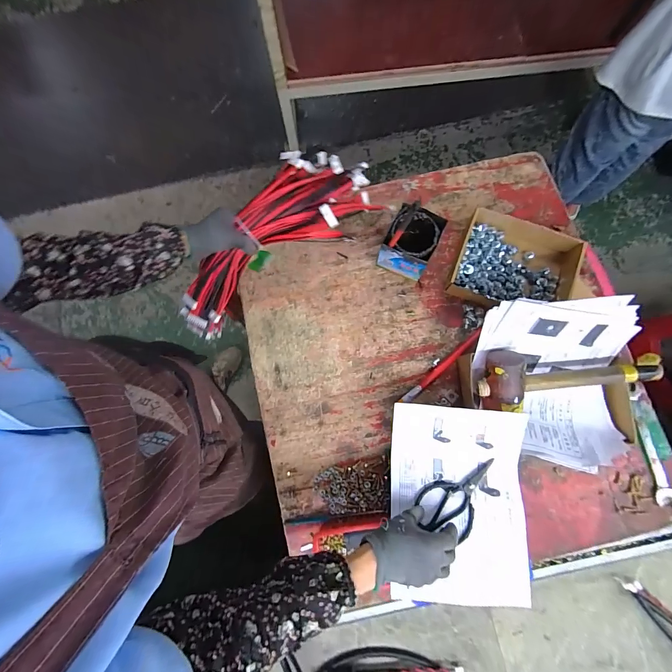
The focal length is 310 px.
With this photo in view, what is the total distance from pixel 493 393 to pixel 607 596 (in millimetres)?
423

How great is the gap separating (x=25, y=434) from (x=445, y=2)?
68.56 inches

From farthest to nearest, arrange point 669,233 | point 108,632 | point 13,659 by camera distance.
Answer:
1. point 669,233
2. point 108,632
3. point 13,659

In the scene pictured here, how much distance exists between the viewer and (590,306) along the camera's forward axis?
1.574 feet

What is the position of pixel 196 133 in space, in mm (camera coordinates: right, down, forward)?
(-707, -1027, 1593)

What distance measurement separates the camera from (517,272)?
2.068 ft

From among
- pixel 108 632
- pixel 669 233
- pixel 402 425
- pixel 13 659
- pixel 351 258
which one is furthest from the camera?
pixel 669 233

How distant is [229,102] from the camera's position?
59.64 inches

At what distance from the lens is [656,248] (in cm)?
134.2

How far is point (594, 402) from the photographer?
22.35 inches

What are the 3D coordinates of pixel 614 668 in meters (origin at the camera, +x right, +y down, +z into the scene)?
(0.473, 0.565, 0.534)

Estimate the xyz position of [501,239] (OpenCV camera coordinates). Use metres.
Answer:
(0.338, -0.197, 0.641)

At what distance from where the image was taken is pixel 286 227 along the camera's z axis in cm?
55.8

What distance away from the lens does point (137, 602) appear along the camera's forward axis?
216 millimetres

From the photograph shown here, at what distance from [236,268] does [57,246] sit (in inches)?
10.12

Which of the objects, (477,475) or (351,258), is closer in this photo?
(477,475)

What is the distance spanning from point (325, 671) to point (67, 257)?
75.0 cm

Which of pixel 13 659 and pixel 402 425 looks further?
pixel 402 425

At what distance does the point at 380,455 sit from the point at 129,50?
2187 millimetres

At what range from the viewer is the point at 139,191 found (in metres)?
1.46

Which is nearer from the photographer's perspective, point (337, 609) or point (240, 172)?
point (337, 609)

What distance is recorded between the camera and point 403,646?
21.46 inches

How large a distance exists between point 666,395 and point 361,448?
1220mm
